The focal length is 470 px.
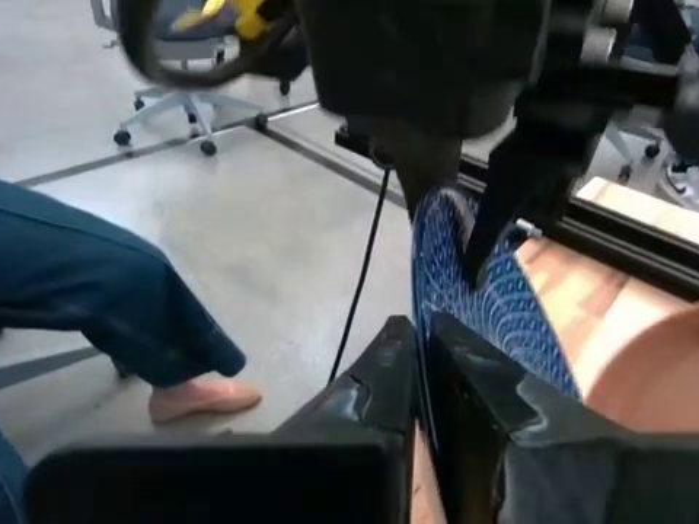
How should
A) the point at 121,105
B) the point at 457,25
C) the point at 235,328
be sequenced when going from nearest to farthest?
1. the point at 457,25
2. the point at 235,328
3. the point at 121,105

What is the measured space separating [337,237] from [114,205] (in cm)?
78.0

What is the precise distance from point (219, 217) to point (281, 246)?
0.896ft

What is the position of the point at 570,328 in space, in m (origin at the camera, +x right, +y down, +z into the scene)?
(0.181, 0.054, 0.378)

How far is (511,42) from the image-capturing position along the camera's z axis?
8.6 centimetres

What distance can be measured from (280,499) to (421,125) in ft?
0.279

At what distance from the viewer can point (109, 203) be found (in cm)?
167.4

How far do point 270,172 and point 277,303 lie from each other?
2.562 feet

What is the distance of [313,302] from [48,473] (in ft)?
4.296

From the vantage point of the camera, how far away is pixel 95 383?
3.554 feet

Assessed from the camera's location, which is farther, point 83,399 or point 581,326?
point 83,399

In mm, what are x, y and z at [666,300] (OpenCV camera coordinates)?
(287, 35, 412)

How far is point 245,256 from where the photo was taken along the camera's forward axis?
1.479 meters

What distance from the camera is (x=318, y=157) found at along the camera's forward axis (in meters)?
2.078

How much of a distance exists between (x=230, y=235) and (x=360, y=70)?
151.7cm

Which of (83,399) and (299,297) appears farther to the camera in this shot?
(299,297)

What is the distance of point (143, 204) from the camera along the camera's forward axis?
168.0 centimetres

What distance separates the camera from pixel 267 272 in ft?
4.668

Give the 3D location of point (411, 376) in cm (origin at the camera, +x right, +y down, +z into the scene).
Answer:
(1.0, 1.8, 7.4)

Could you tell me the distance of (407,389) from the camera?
0.070m

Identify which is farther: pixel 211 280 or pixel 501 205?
pixel 211 280

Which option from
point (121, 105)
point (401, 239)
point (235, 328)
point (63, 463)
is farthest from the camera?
point (121, 105)

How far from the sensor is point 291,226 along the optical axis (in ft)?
5.348
